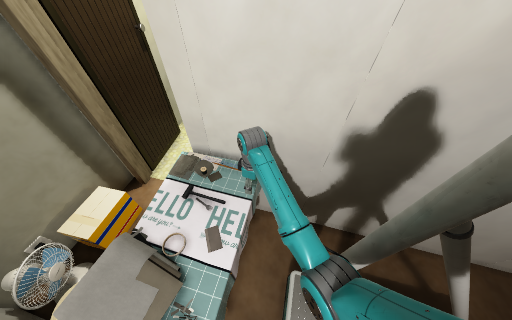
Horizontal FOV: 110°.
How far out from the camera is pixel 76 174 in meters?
1.099

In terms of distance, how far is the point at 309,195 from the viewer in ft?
3.537

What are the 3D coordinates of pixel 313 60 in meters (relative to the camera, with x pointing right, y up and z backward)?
(0.176, 0.305, -0.551)

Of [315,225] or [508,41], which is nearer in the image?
[508,41]

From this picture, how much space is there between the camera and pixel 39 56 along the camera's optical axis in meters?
0.770

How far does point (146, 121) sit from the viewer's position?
1.404 m

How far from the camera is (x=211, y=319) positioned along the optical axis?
54.9 cm

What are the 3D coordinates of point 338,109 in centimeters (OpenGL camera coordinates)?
(29.6, 18.1, -64.4)

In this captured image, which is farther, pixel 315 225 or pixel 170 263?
pixel 315 225

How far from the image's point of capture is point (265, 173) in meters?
0.458

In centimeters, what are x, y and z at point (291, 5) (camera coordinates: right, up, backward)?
(9.3, 40.5, -47.1)

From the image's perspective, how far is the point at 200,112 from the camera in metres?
0.818

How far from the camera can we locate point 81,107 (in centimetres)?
95.5

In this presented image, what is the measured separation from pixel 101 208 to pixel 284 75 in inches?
50.21

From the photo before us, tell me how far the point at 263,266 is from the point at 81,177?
4.180 ft

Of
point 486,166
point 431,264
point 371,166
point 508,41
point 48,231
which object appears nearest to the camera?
point 486,166

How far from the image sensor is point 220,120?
82.3 cm

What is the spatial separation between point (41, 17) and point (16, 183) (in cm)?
75.2

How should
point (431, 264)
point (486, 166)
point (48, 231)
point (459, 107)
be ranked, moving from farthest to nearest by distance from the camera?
point (431, 264)
point (48, 231)
point (459, 107)
point (486, 166)

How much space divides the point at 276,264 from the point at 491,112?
1.153 meters

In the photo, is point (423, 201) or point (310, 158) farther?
point (310, 158)

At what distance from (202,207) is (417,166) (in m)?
0.916

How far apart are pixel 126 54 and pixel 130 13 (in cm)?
25.1
